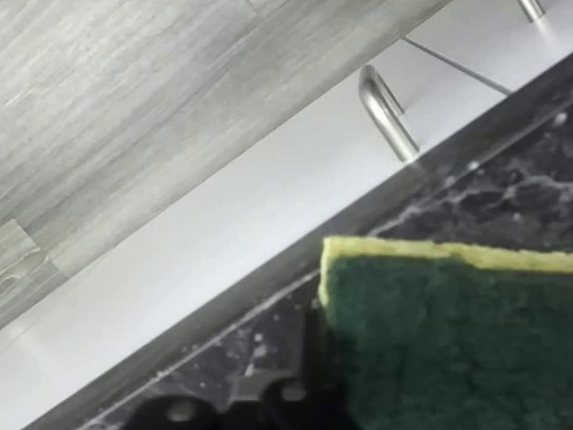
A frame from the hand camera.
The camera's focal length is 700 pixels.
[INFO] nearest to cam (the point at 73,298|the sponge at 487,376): The sponge at 487,376.
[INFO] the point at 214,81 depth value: 109 cm.
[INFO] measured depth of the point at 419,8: 102 cm.
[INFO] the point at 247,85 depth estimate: 108 cm.
